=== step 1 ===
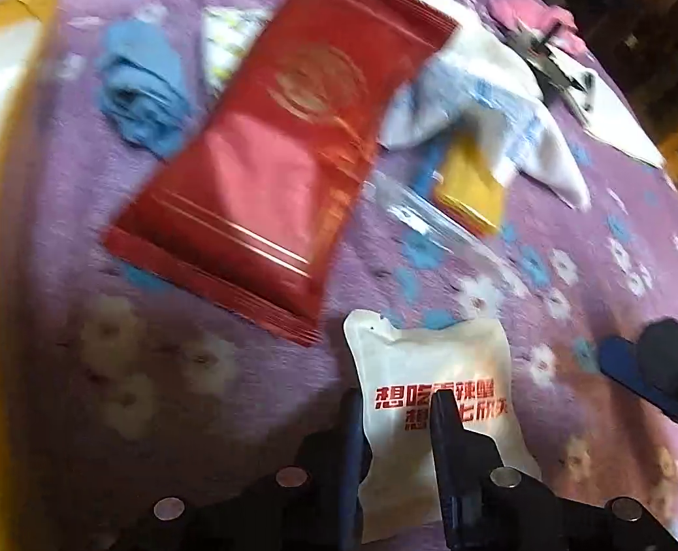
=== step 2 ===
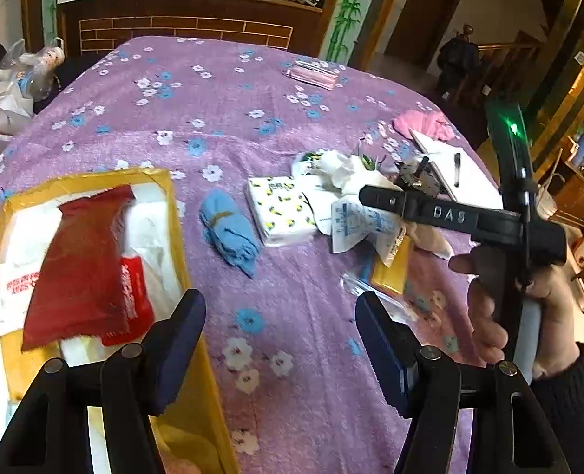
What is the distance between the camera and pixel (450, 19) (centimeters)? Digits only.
311.6
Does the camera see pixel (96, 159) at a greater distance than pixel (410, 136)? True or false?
False.
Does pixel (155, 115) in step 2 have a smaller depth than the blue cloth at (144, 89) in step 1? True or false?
False.
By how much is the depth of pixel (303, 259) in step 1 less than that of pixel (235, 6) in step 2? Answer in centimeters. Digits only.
71.3
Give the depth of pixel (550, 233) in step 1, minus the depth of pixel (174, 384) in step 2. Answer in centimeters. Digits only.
14.0
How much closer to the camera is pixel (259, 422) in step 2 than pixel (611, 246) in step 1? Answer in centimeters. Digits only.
6.4
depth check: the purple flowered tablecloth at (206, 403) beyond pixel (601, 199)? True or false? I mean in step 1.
False.
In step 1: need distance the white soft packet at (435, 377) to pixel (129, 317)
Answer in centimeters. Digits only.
10.5
